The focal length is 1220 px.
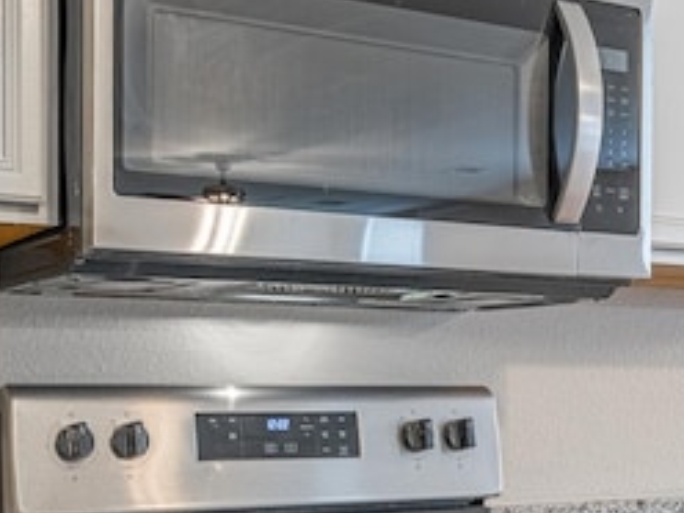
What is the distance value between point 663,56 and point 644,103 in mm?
153

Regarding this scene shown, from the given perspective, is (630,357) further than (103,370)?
Yes

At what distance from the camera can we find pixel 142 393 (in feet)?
5.14

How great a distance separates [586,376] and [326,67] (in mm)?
818

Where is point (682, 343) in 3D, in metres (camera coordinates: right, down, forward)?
(0.58, 0.15, 2.11)

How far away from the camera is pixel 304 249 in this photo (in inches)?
53.8

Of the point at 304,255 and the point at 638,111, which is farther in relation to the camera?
the point at 638,111

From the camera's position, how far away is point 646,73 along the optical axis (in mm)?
1641

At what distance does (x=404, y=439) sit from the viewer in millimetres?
1738

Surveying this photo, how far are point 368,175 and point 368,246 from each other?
8 centimetres

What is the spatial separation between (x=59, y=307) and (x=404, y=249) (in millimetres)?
483

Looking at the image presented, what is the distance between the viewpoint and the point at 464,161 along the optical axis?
1492 mm

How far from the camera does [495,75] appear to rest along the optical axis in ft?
5.00

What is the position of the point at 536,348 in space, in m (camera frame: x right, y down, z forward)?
(0.31, 0.15, 1.96)

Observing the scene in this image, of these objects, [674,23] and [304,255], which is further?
[674,23]

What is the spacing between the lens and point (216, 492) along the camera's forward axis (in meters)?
1.57

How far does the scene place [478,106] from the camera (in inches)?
59.3

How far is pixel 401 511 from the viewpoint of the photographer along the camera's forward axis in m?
1.72

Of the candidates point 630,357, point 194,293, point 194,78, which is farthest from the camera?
point 630,357

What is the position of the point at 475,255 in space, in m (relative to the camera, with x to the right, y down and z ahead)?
(0.16, 0.00, 1.48)

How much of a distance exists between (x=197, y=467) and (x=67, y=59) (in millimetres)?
547

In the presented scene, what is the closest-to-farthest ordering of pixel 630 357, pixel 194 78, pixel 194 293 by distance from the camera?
pixel 194 78, pixel 194 293, pixel 630 357

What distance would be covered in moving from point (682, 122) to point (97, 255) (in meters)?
0.90
